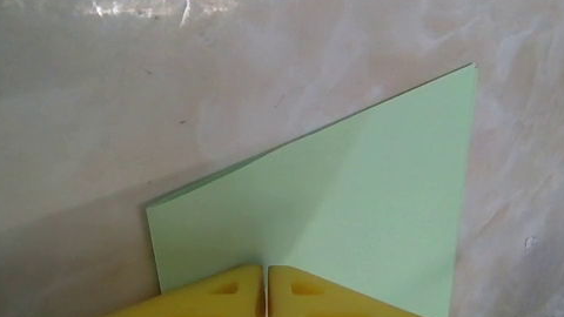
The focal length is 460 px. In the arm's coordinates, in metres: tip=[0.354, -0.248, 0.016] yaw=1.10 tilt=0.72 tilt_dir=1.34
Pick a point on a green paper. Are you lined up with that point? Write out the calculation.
Green paper: at (353, 203)
Going straight down, the gripper lands at: (260, 285)
Gap right in the image ~ 0.026 m
Gap up in the image ~ 0.010 m
Image right, in the arm's axes = (cos(yaw), sin(yaw)) = (cos(1.10), sin(1.10)) = (0.454, 0.891)
Image up, in the arm's axes = (-sin(yaw), cos(yaw)) = (-0.891, 0.454)
Move = gap right * image right + gap up * image up = 0.026 * (0.454, 0.891) + 0.010 * (-0.891, 0.454) = (0.003, 0.028) m
Target = tip + move = (0.354, -0.248) + (0.003, 0.028) = (0.357, -0.220) m
Length of the move = sqrt(0.003**2 + 0.028**2) = 0.028 m
Lined up (within 0.02 m)? 0.028 >= 0.02, so no
